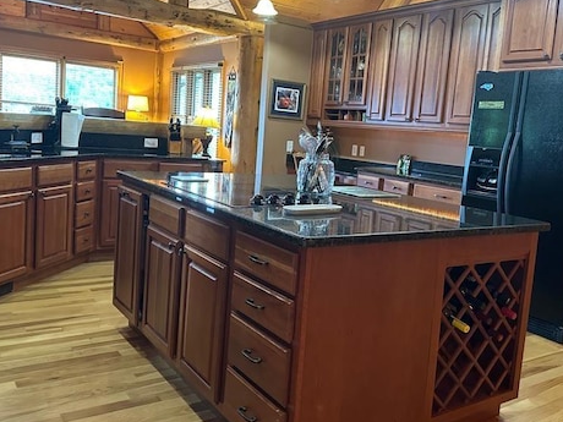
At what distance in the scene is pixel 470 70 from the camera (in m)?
4.40

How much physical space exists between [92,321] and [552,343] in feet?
9.53

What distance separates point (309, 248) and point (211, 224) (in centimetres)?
65

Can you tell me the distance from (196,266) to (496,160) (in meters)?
2.44

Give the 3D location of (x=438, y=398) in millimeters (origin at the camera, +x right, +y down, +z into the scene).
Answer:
(637, 757, 2182)

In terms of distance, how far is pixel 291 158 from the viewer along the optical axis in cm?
619

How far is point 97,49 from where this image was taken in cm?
1000

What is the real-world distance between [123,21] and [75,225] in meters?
6.73

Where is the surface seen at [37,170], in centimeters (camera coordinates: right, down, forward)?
(-171, -29, 383)

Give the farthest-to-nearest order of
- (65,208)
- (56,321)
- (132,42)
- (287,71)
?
1. (132,42)
2. (287,71)
3. (65,208)
4. (56,321)

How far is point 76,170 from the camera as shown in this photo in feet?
14.0

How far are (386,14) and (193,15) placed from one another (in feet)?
6.89

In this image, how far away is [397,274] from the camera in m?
1.89

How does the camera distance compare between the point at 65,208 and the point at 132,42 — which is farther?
the point at 132,42

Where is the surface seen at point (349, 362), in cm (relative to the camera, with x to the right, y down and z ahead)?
(23, 51, 184)

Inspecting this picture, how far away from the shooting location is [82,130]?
4.74 meters

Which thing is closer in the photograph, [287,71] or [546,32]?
[546,32]

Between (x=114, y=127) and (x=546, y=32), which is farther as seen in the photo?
(x=114, y=127)

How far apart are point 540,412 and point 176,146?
3.74m

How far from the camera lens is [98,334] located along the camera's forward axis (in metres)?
3.17

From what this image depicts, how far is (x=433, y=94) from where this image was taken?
4743 mm

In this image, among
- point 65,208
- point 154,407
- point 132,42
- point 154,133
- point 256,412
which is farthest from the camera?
point 132,42

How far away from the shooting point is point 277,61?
592 centimetres
